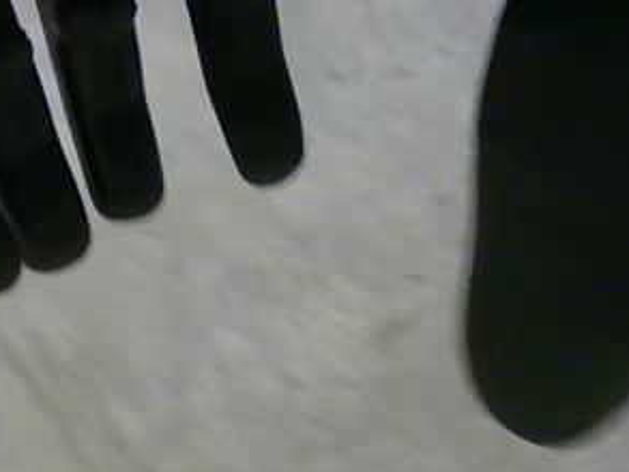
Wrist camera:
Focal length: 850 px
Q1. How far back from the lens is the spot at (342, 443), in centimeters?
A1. I'd say 70.0 cm.

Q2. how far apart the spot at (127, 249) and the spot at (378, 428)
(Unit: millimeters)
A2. I get 262 mm.

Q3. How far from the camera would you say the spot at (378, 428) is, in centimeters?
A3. It's 71.6 cm away.

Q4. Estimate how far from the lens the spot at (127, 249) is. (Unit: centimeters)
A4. Its depth is about 70.8 cm.

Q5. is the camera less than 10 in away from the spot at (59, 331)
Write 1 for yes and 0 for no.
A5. 0

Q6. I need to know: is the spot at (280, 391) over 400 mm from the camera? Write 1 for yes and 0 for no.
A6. 1

